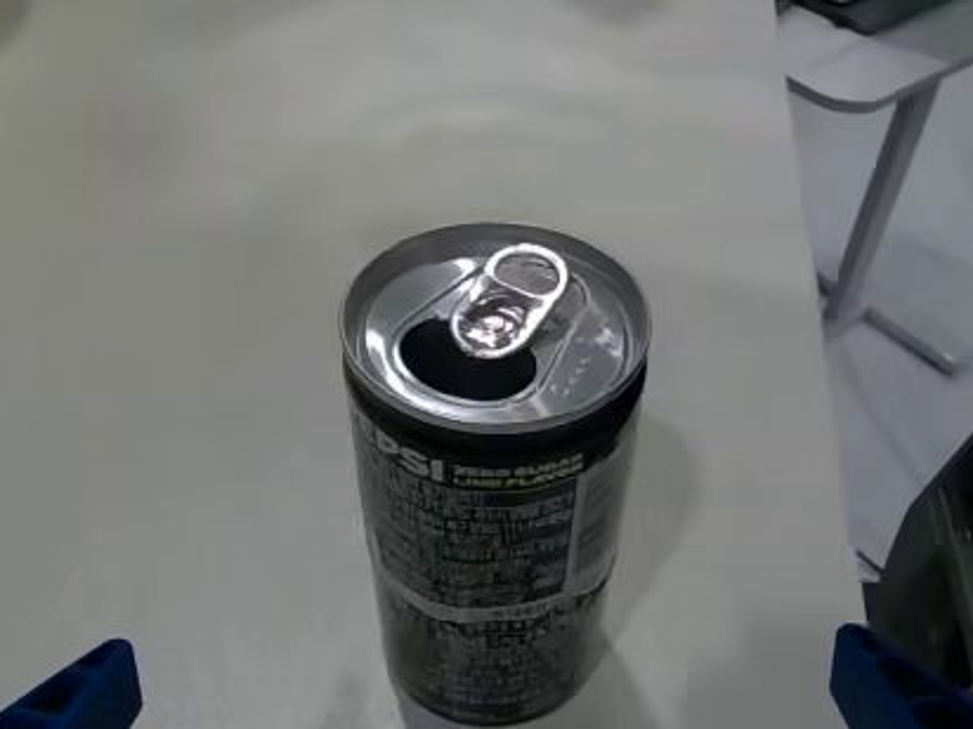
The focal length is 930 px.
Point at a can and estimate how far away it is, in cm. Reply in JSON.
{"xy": [492, 411], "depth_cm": 14.4}
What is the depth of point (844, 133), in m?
1.83
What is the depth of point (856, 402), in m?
1.37
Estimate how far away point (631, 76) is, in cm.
43.8
